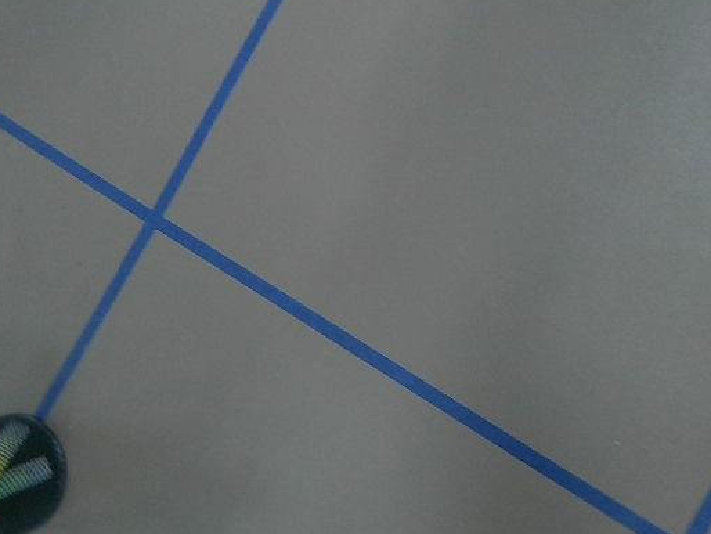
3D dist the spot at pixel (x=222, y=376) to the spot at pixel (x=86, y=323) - 112 mm
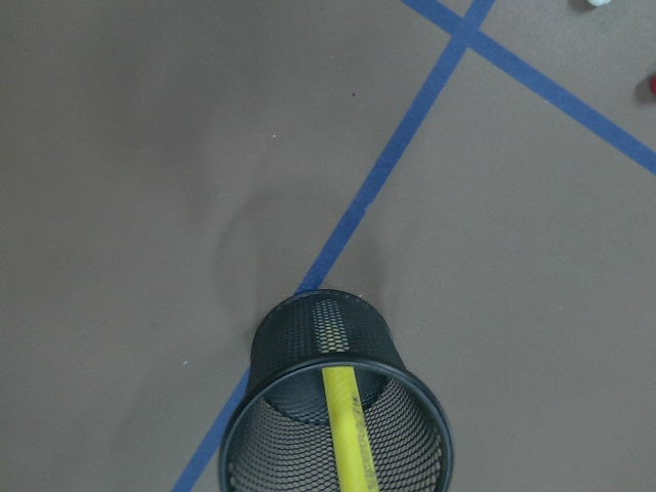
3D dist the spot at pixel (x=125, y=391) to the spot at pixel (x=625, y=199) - 305 mm
